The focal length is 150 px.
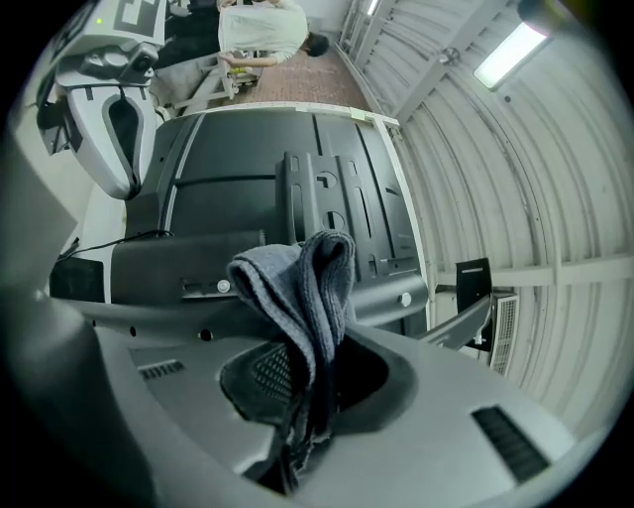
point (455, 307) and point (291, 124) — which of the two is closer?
point (291, 124)

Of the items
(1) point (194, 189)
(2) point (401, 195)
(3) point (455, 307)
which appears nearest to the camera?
(1) point (194, 189)

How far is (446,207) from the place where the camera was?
1255 millimetres

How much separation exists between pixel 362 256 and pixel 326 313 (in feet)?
0.42

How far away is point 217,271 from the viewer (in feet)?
0.63

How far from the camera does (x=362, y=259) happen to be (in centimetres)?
19.0

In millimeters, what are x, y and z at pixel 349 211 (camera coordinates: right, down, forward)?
(40, -54, 200)

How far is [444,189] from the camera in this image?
123.5 centimetres

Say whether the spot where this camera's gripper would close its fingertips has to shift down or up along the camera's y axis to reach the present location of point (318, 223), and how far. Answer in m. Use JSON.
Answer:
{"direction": "up", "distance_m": 0.088}

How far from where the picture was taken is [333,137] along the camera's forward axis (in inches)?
13.51

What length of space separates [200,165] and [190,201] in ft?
0.30

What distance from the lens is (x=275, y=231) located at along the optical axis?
25.6 cm

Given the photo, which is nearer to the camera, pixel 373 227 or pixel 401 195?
pixel 373 227

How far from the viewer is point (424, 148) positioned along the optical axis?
53.14 inches

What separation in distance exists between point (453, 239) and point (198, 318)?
1857mm

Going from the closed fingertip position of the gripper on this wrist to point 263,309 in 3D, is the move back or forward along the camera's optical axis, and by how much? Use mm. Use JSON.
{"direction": "back", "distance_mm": 28}

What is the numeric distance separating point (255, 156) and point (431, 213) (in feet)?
6.03

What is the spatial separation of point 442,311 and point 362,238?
1448 mm

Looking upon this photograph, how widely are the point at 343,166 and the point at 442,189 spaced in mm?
1718

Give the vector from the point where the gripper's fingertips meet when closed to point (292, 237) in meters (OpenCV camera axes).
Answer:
(-0.026, -0.069, 0.069)

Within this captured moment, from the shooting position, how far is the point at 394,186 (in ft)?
1.27

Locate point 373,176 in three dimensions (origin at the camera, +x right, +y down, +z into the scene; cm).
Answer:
(14.0, -19.5, 35.3)

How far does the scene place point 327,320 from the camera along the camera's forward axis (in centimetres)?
7.7

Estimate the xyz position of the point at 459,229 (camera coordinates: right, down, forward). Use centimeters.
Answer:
(135.7, -21.2, 114.3)

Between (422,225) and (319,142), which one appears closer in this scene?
(319,142)

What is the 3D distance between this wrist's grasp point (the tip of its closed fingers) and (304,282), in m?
0.05

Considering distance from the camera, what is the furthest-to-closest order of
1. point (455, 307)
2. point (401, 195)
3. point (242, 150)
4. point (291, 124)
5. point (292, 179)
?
point (455, 307) → point (401, 195) → point (291, 124) → point (242, 150) → point (292, 179)
